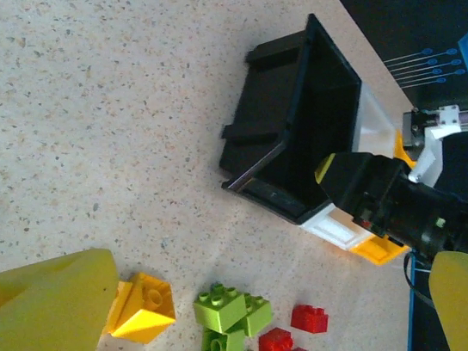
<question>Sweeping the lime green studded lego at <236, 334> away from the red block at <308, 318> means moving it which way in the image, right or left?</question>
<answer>Left.</answer>
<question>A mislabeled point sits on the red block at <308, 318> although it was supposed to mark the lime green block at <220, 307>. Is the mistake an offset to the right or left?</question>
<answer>Right.</answer>
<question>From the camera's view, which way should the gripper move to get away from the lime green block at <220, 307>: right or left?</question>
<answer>Right.</answer>
